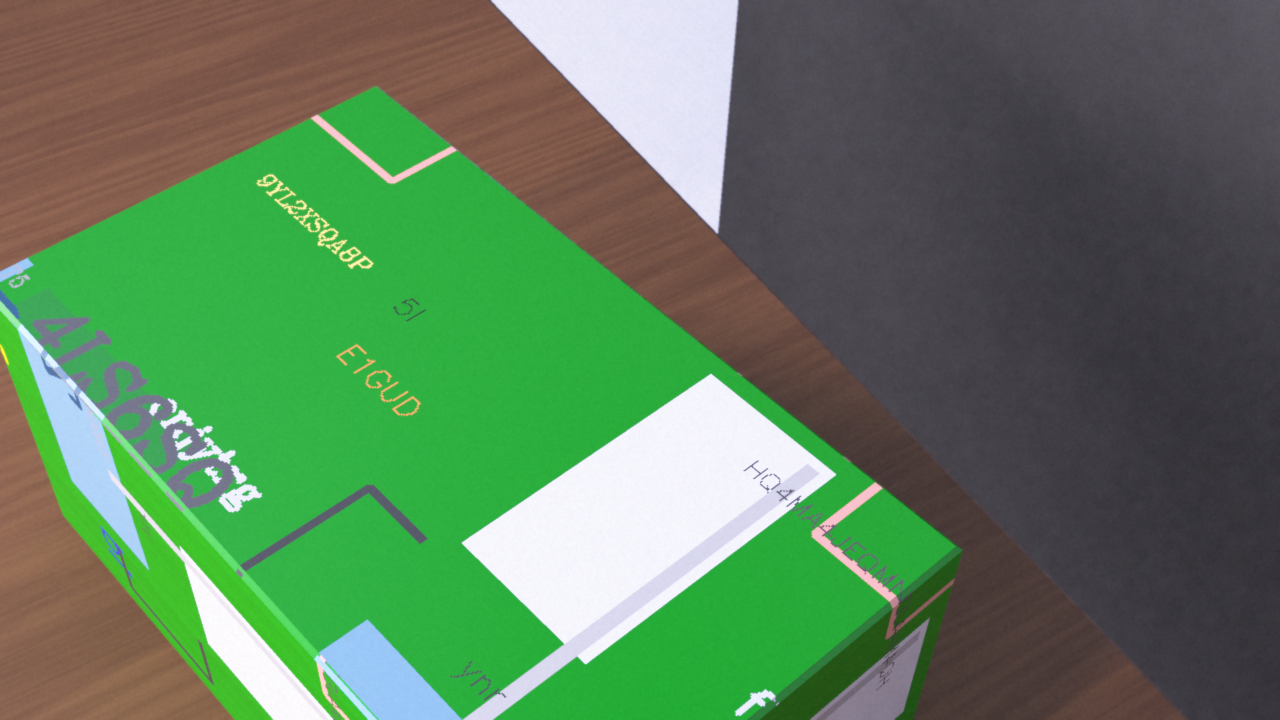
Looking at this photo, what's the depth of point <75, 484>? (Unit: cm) 28.3
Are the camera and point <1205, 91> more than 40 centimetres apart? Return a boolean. True
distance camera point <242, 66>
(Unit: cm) 40.3
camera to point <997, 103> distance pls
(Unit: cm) 80.3
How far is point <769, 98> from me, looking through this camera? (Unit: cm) 98.4
